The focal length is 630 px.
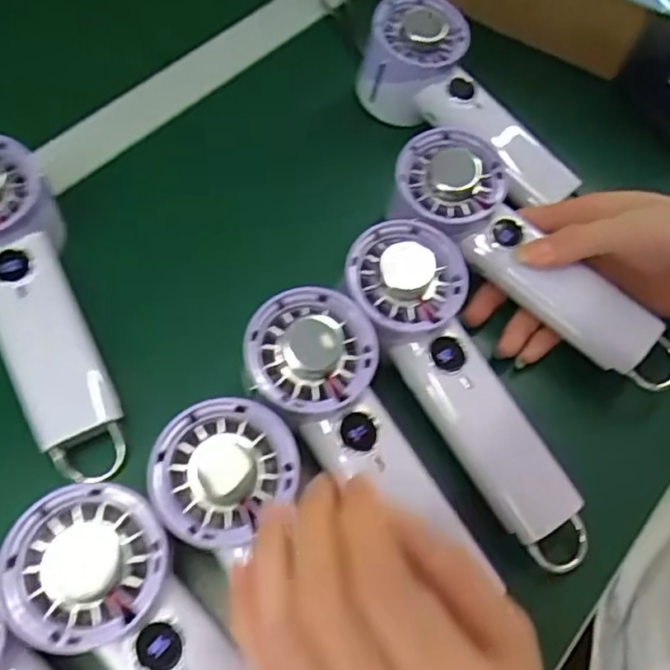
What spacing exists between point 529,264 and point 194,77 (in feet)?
1.125

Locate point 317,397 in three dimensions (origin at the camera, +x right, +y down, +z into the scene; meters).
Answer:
(-0.008, 0.030, 0.303)

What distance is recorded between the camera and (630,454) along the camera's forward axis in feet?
1.180

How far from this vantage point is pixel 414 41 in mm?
418

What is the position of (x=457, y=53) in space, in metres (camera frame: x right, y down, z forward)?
(0.082, -0.188, 0.421)

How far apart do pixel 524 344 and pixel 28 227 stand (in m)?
0.286

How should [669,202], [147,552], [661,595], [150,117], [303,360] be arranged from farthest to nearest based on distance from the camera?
[150,117]
[661,595]
[669,202]
[303,360]
[147,552]

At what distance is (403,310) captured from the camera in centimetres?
32.3

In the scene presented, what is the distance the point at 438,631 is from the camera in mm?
187

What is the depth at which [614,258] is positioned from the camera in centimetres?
34.9

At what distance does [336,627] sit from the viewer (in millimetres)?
189

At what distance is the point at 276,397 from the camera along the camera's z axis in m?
0.296

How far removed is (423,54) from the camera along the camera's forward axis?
0.411 metres

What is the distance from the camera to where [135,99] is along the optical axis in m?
0.522

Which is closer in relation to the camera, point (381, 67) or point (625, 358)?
point (625, 358)

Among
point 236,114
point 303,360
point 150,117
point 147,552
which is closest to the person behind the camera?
point 147,552

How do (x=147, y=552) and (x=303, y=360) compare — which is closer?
(x=147, y=552)

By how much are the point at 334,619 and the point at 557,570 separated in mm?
173

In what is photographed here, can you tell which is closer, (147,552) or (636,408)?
(147,552)

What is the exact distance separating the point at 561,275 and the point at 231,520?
0.220 meters

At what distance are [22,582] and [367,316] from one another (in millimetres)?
188

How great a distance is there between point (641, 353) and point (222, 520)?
9.52 inches

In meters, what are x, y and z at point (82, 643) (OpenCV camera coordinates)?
(-0.098, 0.120, 0.245)
